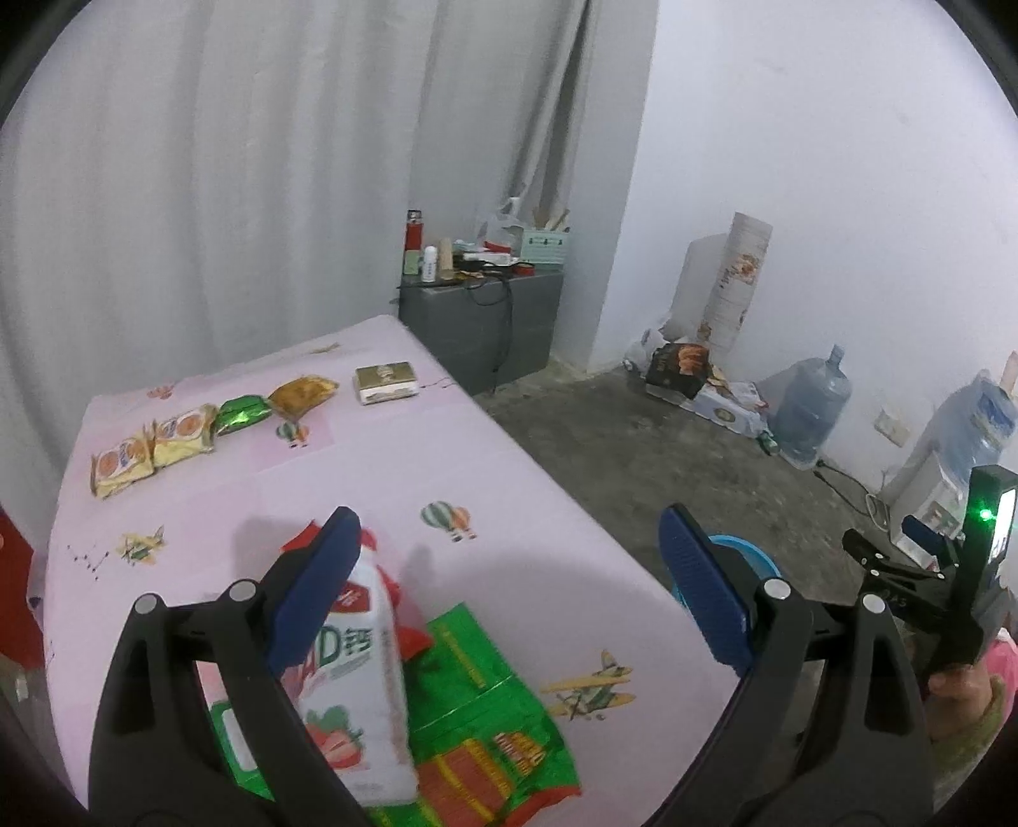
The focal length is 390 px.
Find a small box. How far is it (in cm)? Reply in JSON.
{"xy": [385, 382], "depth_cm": 47.4}
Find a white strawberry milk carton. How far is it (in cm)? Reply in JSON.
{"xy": [357, 694], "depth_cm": 15.5}
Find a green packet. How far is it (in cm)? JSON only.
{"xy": [242, 414], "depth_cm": 39.2}
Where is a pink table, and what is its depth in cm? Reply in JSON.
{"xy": [357, 484], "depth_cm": 36.7}
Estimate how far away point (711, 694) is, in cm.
22.1
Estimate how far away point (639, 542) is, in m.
0.917
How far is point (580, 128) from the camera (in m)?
1.183
